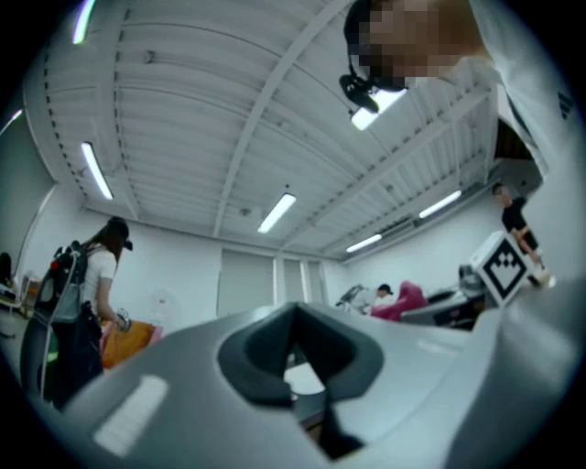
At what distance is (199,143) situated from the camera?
1.332m

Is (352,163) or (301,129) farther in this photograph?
(352,163)

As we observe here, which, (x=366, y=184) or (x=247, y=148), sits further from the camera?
(x=366, y=184)

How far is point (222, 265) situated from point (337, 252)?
3.902 metres

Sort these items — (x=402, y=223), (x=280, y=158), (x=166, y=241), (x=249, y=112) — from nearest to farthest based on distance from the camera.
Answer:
(x=249, y=112)
(x=280, y=158)
(x=166, y=241)
(x=402, y=223)

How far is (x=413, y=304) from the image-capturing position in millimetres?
158

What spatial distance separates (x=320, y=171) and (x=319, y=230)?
1868mm

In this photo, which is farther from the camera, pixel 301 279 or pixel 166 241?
pixel 301 279

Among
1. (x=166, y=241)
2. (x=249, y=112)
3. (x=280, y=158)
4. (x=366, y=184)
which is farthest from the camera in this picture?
(x=166, y=241)

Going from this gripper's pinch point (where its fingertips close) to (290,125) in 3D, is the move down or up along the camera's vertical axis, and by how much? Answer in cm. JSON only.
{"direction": "up", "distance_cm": 130.1}

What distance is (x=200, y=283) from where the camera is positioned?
2.583 meters

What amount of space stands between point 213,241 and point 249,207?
1490mm

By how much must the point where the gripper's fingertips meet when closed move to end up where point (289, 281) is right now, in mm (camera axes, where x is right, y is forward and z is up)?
(-122, 3812, -1329)

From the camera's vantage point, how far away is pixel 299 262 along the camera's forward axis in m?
4.457

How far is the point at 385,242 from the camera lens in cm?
396.5

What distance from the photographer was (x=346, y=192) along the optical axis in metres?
2.313

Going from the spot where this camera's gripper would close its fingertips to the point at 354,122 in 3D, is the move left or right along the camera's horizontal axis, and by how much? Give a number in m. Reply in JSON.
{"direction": "right", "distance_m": 0.592}

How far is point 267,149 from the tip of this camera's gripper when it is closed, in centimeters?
189.2

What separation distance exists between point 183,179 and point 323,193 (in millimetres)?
2381

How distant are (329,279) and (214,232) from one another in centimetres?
390.3

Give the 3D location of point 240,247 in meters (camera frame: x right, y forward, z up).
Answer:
(-1.413, 3.496, -0.344)

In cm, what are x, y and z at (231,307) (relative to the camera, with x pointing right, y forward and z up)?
(-142.3, 276.5, -165.6)

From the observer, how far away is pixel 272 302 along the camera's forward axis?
3.388m

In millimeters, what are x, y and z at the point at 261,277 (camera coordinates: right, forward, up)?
(-862, 3533, -1132)

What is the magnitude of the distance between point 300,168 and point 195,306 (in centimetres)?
330.8

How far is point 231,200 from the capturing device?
231.9 cm

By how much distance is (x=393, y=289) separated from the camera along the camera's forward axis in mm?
3763
